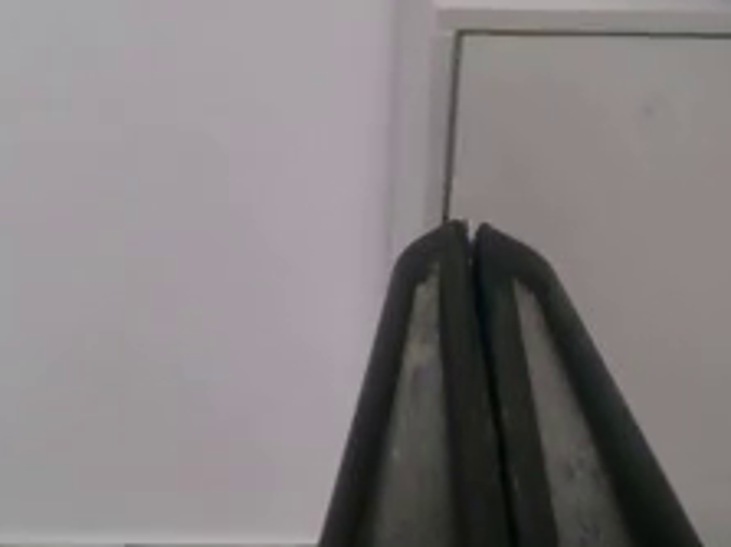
[request] What distance is the surface at column 119, row 247 from the camera at? I need it in centimetres.
[reply] 76.1 cm
[request] Hey, which is nearer the camera, the surface at column 657, row 230 or the surface at column 70, row 309?
[reply] the surface at column 657, row 230
[request] how about the surface at column 303, row 50, is it farther than 30 cm from the camera
[reply] yep
[request] Who is nearer to the camera, the surface at column 680, row 214 or the surface at column 44, row 270?
[reply] the surface at column 680, row 214
[request] What's the distance to the surface at column 254, row 339 from the camera position? I need it in centimetres.
[reply] 81.4 cm
[request] Distance from the surface at column 657, row 230 to the surface at column 680, row 214? I need it in centimetres.
[reply] 1.2 cm
[request] How much is the distance from the surface at column 44, row 270 to the surface at column 70, row 309? I need it in centimetres.
[reply] 3.8 cm
